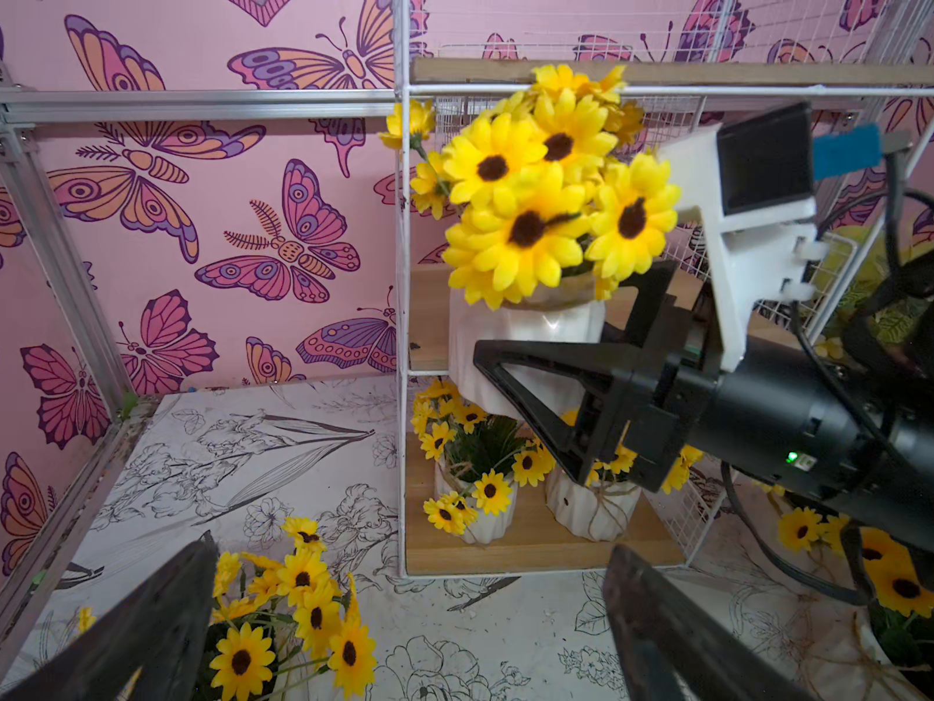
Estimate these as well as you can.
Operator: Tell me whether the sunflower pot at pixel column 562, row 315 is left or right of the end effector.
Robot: right
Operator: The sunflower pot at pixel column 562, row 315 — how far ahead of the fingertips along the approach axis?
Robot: 4.7 in
